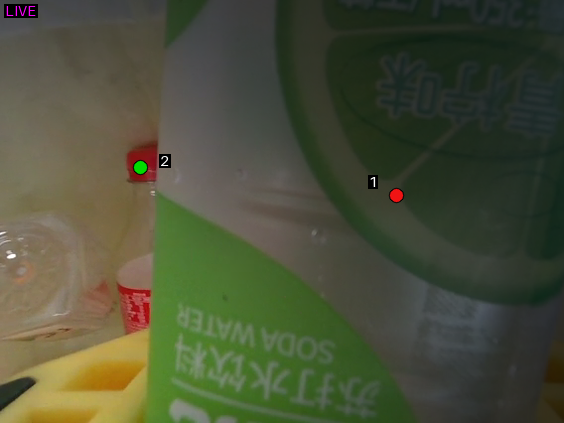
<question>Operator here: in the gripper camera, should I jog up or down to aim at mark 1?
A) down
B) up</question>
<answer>B</answer>
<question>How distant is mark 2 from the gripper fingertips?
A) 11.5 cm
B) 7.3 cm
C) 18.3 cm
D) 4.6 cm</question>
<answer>C</answer>
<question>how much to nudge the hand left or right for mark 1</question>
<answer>right 1.0 cm</answer>
